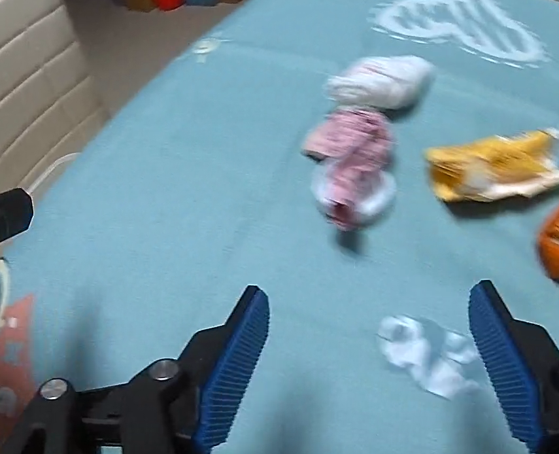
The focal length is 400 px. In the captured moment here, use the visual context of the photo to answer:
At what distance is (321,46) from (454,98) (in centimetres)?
12.0

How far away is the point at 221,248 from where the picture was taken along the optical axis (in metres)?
0.21

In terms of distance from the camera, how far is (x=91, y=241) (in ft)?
0.76

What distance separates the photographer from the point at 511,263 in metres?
0.18

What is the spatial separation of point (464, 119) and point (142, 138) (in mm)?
227

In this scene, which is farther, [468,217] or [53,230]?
[53,230]

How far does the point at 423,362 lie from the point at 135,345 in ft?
0.46

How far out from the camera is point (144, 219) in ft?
0.77

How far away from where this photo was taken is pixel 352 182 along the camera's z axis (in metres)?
0.19

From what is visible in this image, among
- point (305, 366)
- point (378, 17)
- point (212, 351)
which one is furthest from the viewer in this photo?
point (378, 17)

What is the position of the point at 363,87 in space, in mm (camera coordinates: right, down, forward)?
(50, -86, 235)

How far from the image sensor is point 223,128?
26.7 centimetres

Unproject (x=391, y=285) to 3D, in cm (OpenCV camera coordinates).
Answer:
(5.3, 2.9, 18.9)

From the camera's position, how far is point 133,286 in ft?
0.69

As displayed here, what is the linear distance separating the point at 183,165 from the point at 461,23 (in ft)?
0.92

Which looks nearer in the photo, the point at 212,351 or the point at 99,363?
the point at 212,351

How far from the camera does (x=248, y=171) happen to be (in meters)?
0.24

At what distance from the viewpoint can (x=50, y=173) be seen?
19.63 inches

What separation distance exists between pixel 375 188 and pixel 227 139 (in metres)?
0.11

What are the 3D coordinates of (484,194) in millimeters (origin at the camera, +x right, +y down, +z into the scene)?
(105, -16, 188)

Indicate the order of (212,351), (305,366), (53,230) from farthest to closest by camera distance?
(53,230) → (305,366) → (212,351)

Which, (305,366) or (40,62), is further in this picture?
(40,62)

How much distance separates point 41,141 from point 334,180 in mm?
562
